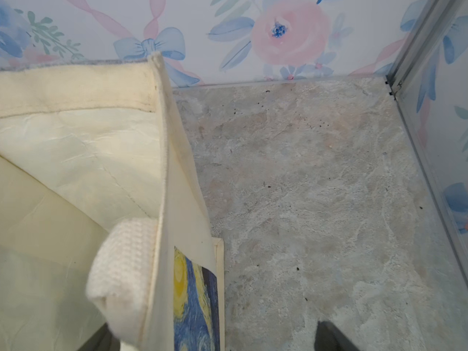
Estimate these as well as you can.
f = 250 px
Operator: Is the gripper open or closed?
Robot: The gripper is open.
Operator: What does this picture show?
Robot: A cream fabric bag with a blue and yellow printed picture stands on a mottled grey surface beside walls with a floral pattern.
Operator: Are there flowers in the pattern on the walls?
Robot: Yes, there are.
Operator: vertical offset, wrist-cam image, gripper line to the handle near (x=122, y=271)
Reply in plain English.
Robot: The gripper's vertical error to the handle near (x=122, y=271), expressed in its own frame, is 0.030 metres up.
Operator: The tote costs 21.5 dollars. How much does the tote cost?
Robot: The tote costs 21.5 dollars.
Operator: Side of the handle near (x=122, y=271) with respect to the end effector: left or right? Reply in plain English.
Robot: Relative to my fingers, the handle near (x=122, y=271) is on my left.
